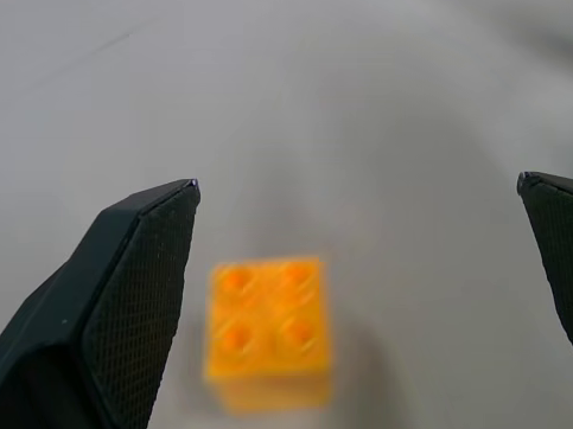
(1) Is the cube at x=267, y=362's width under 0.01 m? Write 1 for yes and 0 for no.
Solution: 0
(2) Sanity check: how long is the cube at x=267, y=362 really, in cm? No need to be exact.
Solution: 4
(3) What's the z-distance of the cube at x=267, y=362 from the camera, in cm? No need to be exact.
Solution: 12
